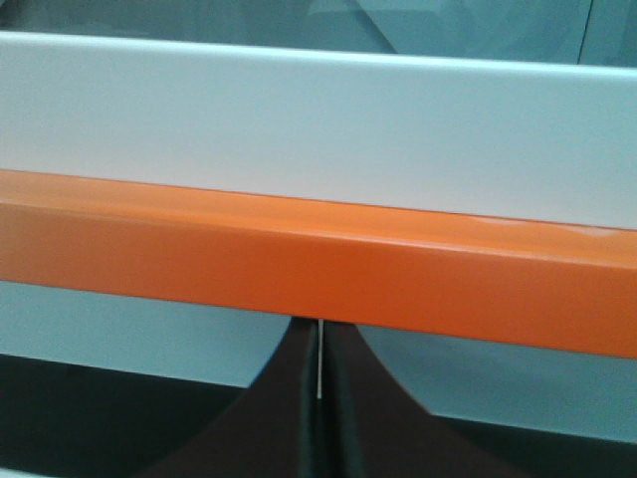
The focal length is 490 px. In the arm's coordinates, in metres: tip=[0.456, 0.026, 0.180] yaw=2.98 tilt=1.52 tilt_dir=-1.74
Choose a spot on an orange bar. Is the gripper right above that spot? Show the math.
Orange bar: pixel (318, 270)
Where the gripper would land: (320, 346)
Error right in the image ≈ -0.001 m
Error up in the image ≈ -0.005 m, after correcting for the viewing angle (in raw pixels, the point is above the landing spot)
Image right, in the arm's axes = (cos(yaw), sin(yaw)) = (cos(2.98), sin(2.98)) = (-0.987, 0.161)
Image up, in the arm's axes = (-sin(yaw), cos(yaw)) = (-0.161, -0.987)
Move = error right · image right + error up · image up = -0.001 · (-0.987, 0.161) + (-0.005) · (-0.161, -0.987) = (0.002, 0.005) m
New position = tip + move = (0.456, 0.026) + (0.002, 0.005) = (0.458, 0.031) m
Distance to move = √(0.002² + 0.005²) = 0.005 m
Lined up (within 0.02 m)? 0.005 < 0.02, so yes
